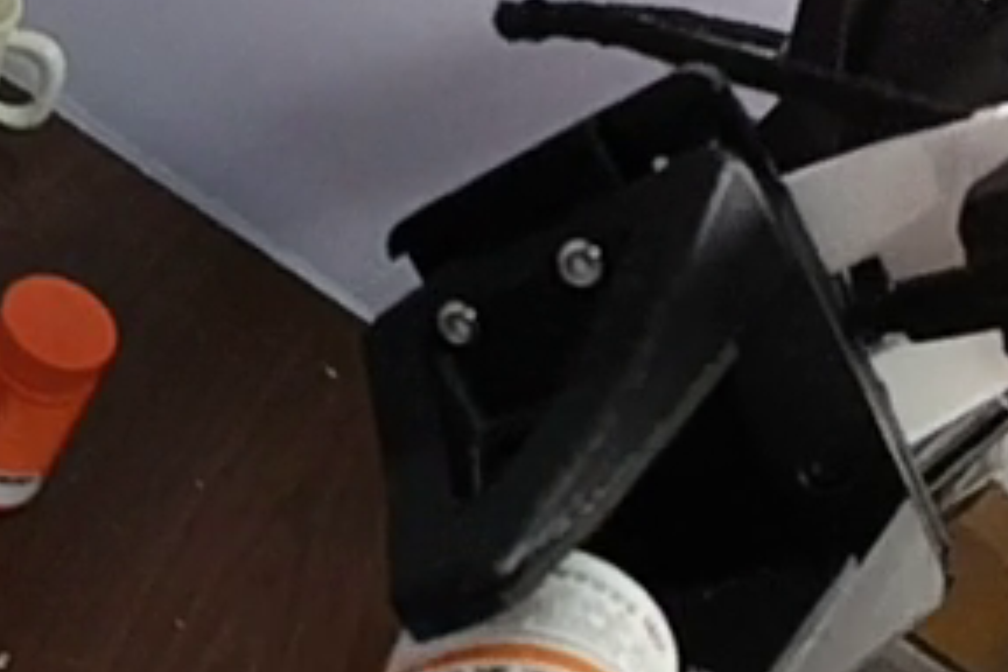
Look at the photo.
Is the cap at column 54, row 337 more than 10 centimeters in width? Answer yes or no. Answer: no
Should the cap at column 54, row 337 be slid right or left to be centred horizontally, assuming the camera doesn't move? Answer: right
